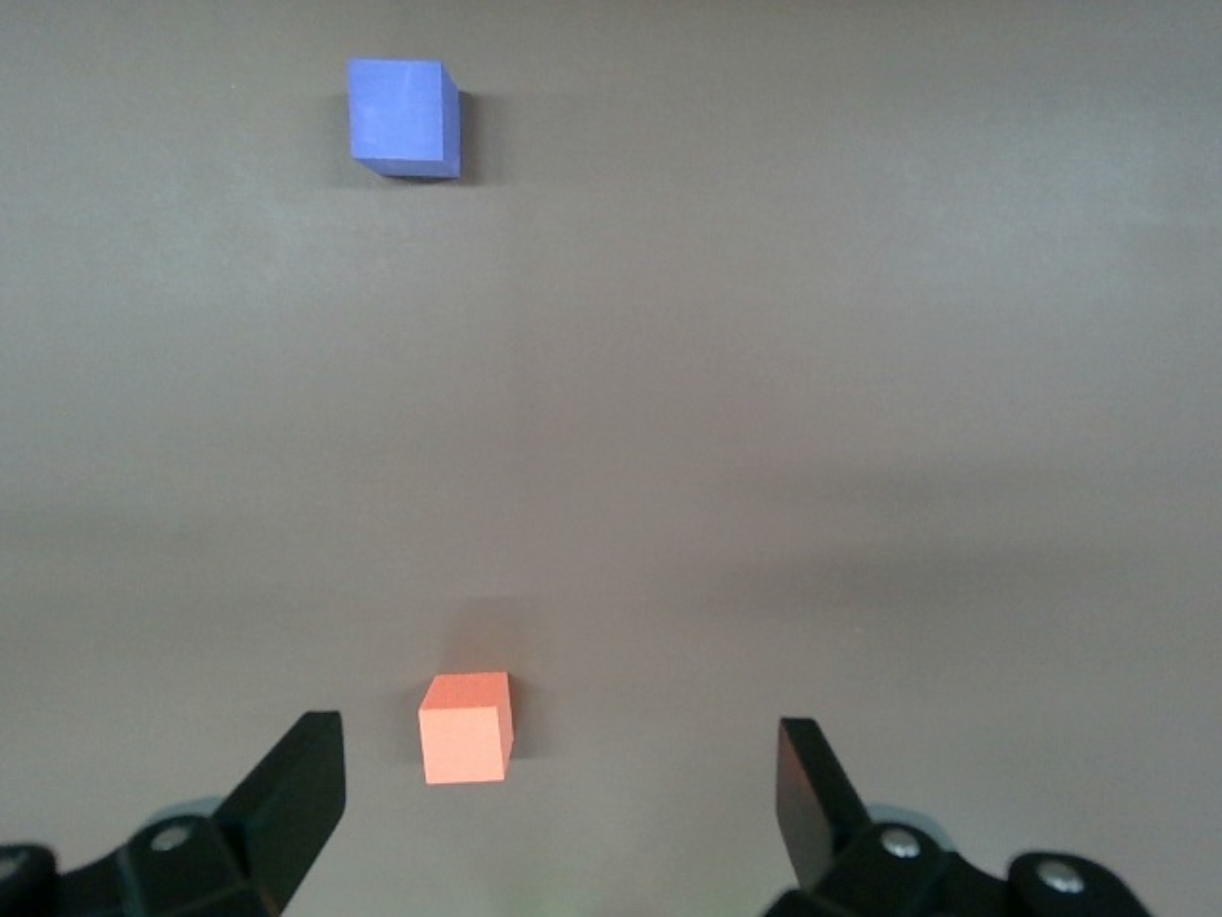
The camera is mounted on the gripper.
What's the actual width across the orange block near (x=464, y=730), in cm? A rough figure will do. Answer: approx. 7 centimetres
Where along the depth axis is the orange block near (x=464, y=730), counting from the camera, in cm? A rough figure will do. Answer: approx. 56 centimetres
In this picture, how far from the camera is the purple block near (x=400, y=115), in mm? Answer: approx. 474 millimetres
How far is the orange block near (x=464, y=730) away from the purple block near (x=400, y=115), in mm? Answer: approx. 437 millimetres
